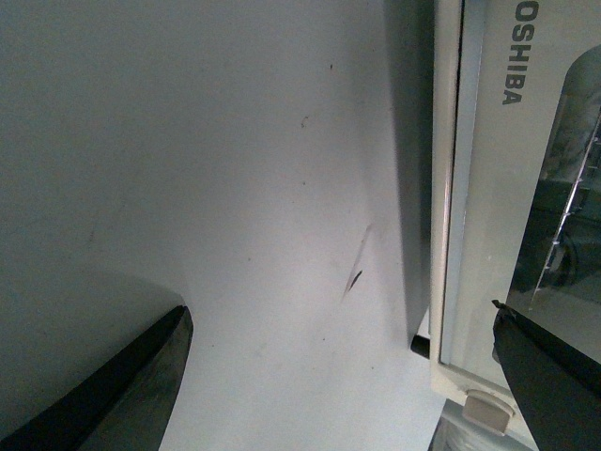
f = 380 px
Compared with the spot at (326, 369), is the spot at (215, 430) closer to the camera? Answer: Yes
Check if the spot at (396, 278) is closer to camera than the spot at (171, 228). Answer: No
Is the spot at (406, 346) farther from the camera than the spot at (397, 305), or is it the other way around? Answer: The spot at (406, 346)
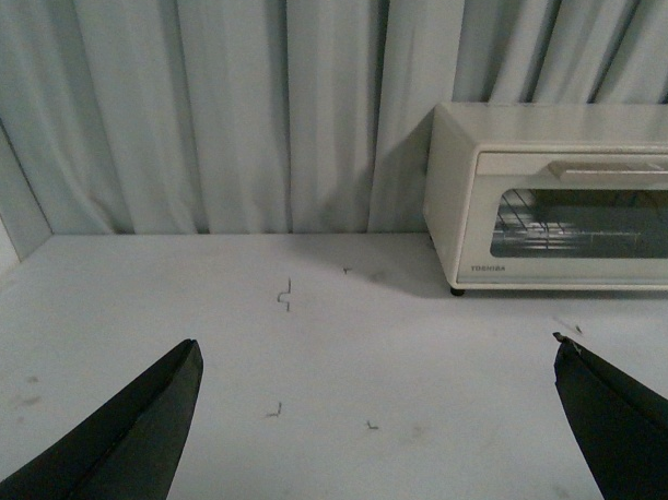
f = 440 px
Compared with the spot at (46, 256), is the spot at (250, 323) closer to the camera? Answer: Yes
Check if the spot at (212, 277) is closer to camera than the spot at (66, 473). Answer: No
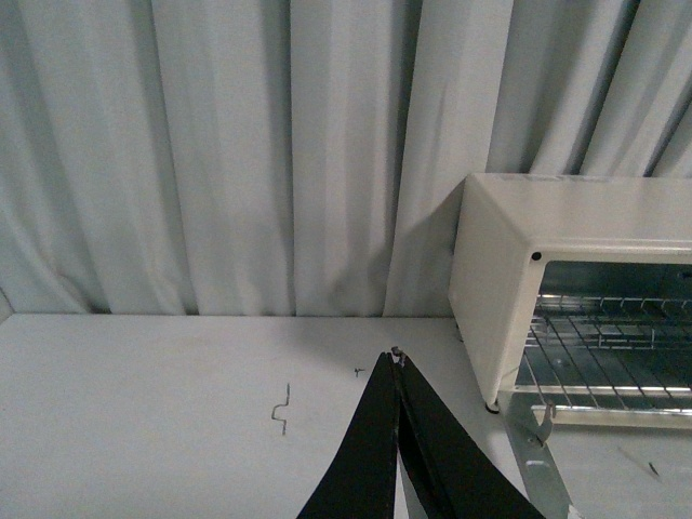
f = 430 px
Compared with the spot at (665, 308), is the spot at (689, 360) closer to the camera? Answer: Yes
